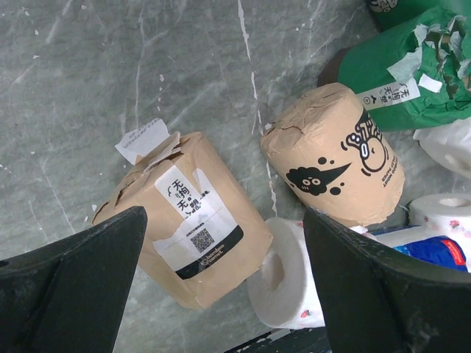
**Question:** On the horizontal interval spanning the centers of the cartoon brown roll @ (326,146) and the green roll @ (416,55), which end, left or right, is the green roll @ (416,55) at?
**Answer:** Right

**Question:** The cartoon brown roll @ (326,146) would vanish from the frame earliest under a pan in which direction, left or right?
**Answer:** Left

**Question:** To bring the green roll @ (416,55) to the middle of the view, should the viewport pan right or left?
**Answer:** Right

